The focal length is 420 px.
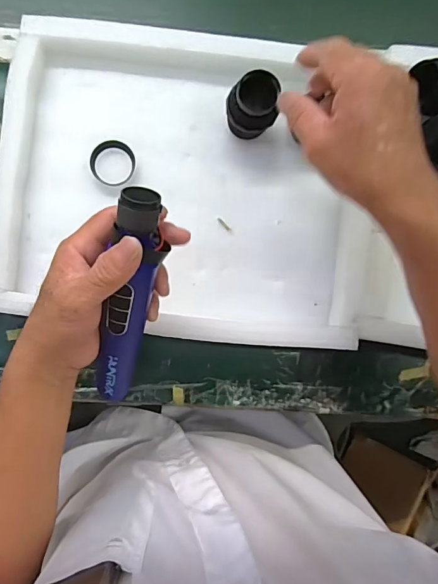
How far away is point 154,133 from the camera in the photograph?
42.2 cm

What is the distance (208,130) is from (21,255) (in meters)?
0.225

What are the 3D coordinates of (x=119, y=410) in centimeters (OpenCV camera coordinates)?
(-12.0, 14.0, 47.9)

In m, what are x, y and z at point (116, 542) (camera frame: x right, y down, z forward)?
(-0.072, 0.173, 0.277)

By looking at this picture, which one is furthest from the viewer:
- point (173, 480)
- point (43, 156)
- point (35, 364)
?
point (43, 156)

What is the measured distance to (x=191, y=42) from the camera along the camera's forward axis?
0.420 metres

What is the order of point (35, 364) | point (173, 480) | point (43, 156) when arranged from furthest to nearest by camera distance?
point (43, 156), point (173, 480), point (35, 364)

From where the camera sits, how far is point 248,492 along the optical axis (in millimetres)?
337

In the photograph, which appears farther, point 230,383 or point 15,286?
point 230,383

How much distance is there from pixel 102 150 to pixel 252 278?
0.198 metres

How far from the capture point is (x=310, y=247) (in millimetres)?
439

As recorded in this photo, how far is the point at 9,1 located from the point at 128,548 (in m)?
0.556

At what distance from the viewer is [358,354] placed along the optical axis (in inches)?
18.00

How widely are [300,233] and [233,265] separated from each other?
0.074m

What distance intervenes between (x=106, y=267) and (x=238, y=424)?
0.301 m

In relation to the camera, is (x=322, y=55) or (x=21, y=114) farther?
(x=21, y=114)

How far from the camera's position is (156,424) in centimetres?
45.6

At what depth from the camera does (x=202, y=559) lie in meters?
0.274

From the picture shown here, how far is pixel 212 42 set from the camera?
0.423 metres

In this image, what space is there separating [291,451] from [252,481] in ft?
0.492

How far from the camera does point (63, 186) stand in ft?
1.324

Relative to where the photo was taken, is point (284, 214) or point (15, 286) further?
point (284, 214)

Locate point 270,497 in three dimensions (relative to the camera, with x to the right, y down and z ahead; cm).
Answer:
(3.7, 15.8, 32.5)
